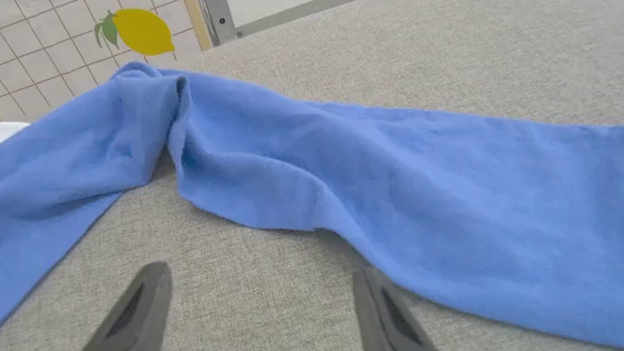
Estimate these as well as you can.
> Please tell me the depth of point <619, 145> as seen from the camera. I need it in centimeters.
Around 20.7 centimeters.
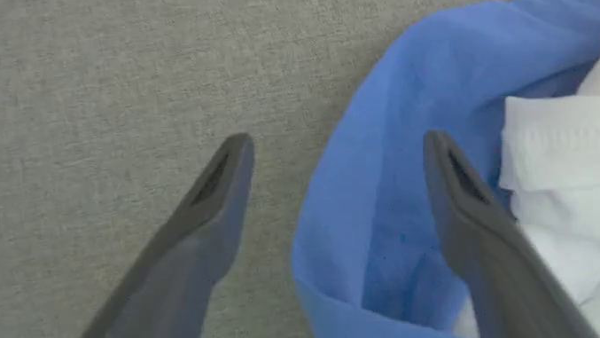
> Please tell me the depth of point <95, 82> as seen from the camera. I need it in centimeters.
Around 17.9 centimeters.
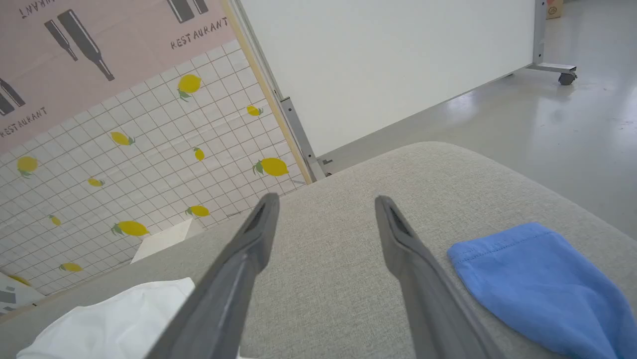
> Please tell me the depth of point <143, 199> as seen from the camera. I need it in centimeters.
Around 86.8 centimeters.
